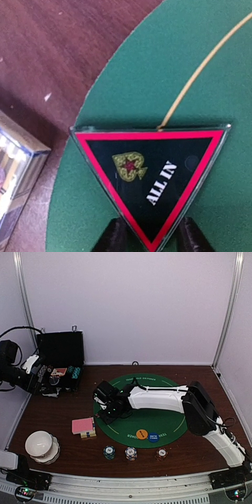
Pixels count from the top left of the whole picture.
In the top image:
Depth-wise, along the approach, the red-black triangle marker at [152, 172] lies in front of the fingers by 0.7 centimetres.
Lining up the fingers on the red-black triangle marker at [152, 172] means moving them 0.0 centimetres to the left and 2.8 centimetres up.
